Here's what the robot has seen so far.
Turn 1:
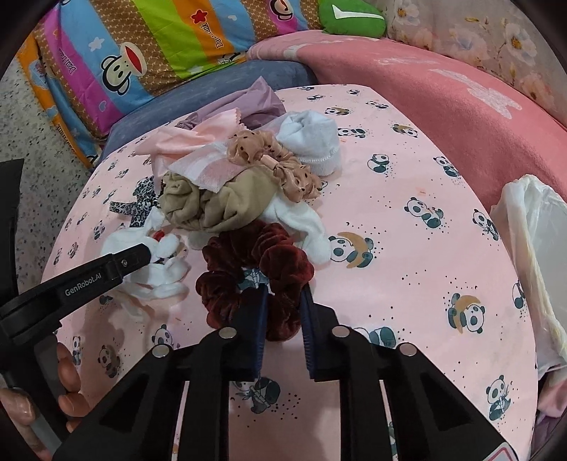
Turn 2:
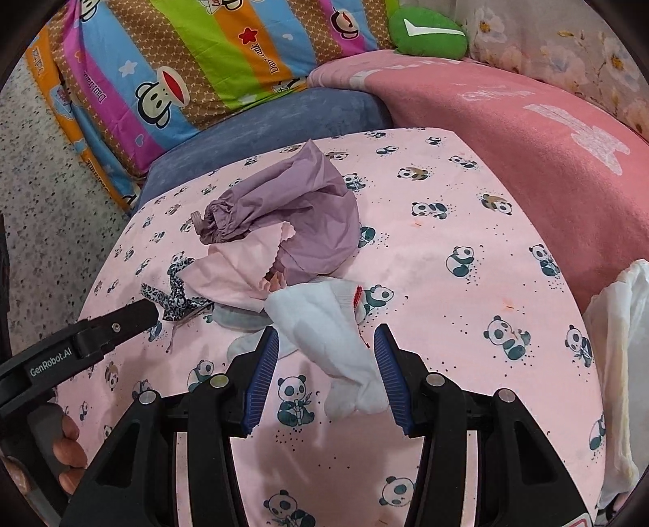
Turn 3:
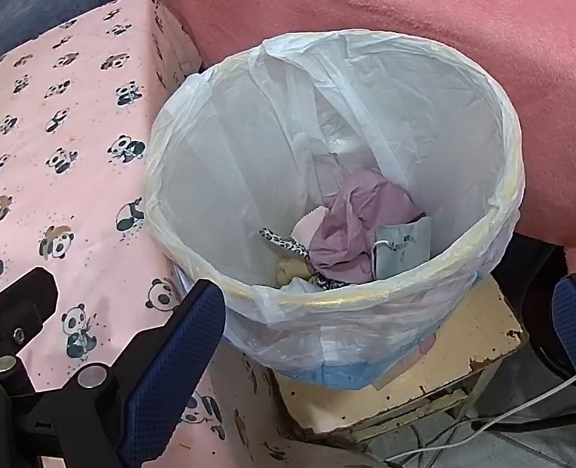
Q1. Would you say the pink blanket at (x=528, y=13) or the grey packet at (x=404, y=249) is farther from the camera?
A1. the grey packet

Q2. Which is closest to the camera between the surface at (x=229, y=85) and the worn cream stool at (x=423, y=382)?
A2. the surface at (x=229, y=85)

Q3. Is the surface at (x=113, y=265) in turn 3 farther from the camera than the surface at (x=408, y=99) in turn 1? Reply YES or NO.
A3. NO

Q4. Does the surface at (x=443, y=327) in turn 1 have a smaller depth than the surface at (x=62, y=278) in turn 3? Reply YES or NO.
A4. YES

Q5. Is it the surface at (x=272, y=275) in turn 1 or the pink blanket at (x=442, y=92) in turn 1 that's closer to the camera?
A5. the surface at (x=272, y=275) in turn 1

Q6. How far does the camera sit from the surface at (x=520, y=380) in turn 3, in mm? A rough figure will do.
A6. about 790mm

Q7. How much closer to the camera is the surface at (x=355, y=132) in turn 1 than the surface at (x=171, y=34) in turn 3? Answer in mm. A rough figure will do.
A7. 345mm

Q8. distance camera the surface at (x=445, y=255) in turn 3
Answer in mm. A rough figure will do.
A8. about 198mm

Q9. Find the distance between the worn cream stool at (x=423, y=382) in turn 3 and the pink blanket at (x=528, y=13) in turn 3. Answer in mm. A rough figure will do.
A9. about 352mm

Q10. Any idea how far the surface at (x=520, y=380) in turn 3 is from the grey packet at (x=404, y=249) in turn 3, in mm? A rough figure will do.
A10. about 631mm

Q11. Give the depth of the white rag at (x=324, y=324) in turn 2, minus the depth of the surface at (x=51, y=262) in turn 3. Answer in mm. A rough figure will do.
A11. -138mm

